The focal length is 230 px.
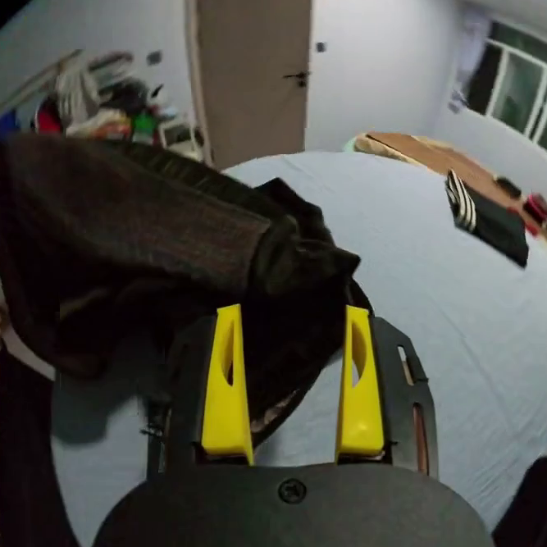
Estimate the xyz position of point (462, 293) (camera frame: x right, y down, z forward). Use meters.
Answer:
(0.324, 0.018, 0.313)

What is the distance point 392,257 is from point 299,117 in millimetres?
1890

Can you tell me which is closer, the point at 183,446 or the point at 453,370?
the point at 183,446

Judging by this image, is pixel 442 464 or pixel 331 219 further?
pixel 331 219

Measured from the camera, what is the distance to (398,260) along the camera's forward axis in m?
0.366

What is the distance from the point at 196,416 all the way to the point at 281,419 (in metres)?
0.167

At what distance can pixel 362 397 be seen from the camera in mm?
65

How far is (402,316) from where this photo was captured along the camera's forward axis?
28.4cm

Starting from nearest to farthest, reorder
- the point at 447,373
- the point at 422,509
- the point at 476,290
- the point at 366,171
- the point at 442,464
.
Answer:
1. the point at 422,509
2. the point at 442,464
3. the point at 447,373
4. the point at 476,290
5. the point at 366,171

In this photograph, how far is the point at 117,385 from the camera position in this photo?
0.214 meters

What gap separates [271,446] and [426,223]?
531mm

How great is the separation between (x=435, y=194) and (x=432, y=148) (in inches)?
77.39

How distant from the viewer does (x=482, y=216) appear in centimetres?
45.5

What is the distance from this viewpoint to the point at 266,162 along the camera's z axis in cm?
66.6

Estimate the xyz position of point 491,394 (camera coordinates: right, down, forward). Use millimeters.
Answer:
(291, 145, 188)

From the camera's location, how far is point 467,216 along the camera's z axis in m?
0.451

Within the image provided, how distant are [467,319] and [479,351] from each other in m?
0.057

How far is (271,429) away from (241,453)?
0.541ft

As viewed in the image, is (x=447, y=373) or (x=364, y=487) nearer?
(x=364, y=487)

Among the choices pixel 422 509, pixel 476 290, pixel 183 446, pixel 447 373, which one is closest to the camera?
pixel 422 509

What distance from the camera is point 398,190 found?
559 mm

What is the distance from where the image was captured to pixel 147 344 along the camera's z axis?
25.0 cm

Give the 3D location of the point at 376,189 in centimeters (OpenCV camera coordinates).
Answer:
(26.1, -22.8, 55.4)
